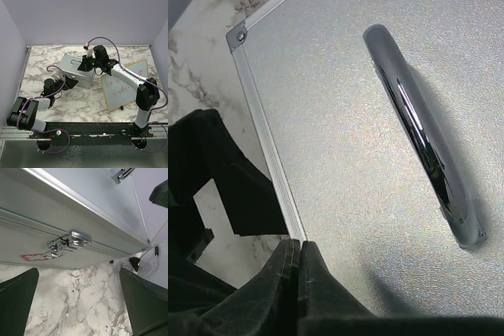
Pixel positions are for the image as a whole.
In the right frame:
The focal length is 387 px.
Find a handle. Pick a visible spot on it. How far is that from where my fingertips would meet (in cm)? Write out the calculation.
Where the fingertips would meet: at (300, 250), depth ≈ 14.9 cm
Handle: at (420, 138), depth ≈ 12.3 cm
Forward = object depth − fingertip depth = 12.3 − 14.9 = -2.6 cm
Right of the fingertips ≈ 4.0 cm
Down from the fingertips ≈ -3.9 cm
Total distance = √(forward² + right² + down²) = √((-2.6)² + 4.0² + (-3.9)²) = 6.2 cm
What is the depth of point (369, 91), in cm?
18.7
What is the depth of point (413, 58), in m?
0.176
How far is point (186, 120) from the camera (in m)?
0.268
